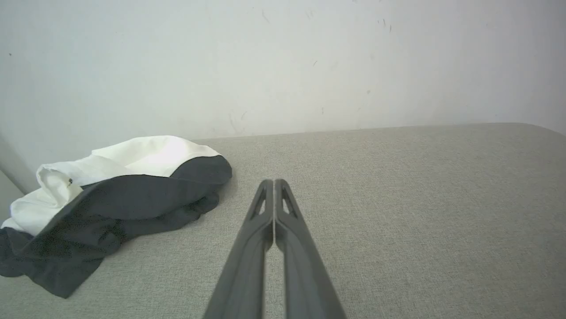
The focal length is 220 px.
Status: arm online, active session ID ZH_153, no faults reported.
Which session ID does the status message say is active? The active session ID is ZH_153.
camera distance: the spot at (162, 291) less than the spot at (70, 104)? yes
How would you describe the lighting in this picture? Bright and slightly washed out
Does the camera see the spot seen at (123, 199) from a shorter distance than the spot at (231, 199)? yes
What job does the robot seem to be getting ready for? Possibly handling or folding cloth
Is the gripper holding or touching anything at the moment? No, the gripper's fingers are closed together and aren't holding anything.
